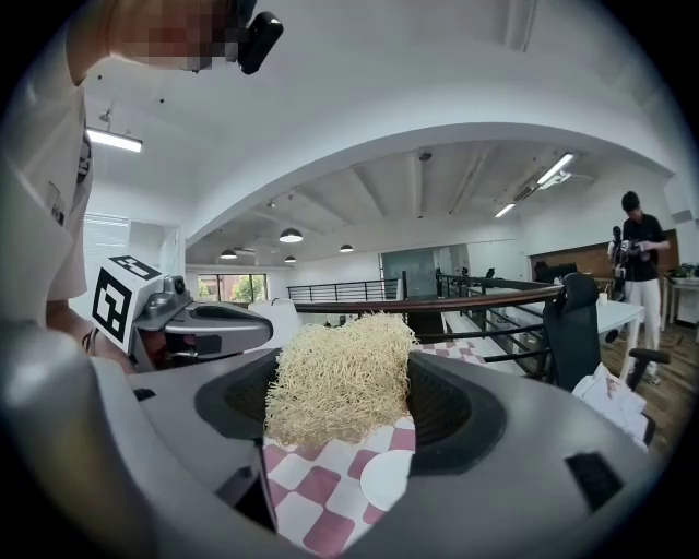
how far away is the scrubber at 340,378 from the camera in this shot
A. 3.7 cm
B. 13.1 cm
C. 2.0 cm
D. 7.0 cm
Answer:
D.
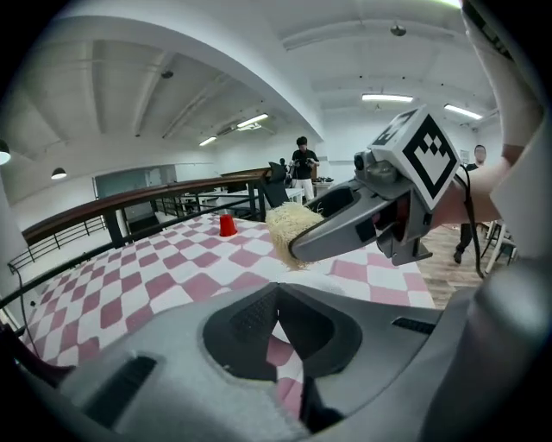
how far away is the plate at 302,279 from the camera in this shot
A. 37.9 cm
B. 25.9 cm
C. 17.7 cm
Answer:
B.
